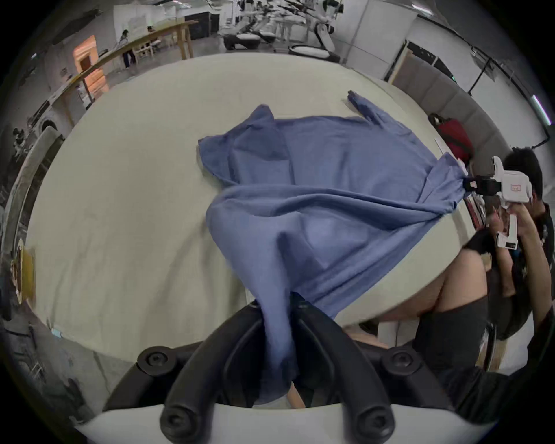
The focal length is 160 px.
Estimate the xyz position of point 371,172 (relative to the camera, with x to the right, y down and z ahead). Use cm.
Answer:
(15.4, -8.3, 23.5)

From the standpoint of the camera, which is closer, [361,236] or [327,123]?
[361,236]

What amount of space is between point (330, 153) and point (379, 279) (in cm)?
20.0

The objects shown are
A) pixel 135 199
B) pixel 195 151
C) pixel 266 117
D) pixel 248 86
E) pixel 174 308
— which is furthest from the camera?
pixel 248 86

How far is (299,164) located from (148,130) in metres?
0.319

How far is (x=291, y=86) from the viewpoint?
36.0 centimetres

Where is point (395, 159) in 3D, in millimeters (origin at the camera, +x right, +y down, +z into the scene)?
(240, -129, 265)

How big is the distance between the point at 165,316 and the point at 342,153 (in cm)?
33.5

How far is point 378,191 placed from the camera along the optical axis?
219mm

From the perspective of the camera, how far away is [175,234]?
170 millimetres

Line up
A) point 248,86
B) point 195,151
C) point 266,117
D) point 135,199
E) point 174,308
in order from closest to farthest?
point 174,308 → point 135,199 → point 195,151 → point 266,117 → point 248,86

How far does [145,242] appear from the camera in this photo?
16.0 centimetres

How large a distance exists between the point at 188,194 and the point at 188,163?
57mm

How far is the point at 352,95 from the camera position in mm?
352

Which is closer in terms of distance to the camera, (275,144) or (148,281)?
(148,281)

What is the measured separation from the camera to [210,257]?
168 millimetres

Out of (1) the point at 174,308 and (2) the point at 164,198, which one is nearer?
(1) the point at 174,308

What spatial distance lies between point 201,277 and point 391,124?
1.785 feet

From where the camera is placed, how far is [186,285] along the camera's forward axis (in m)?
0.151

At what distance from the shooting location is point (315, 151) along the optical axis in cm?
23.5

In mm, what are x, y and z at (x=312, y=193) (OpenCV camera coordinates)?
(40, -34, 188)

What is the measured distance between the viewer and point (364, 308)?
0.170 m

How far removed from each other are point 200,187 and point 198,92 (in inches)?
13.09
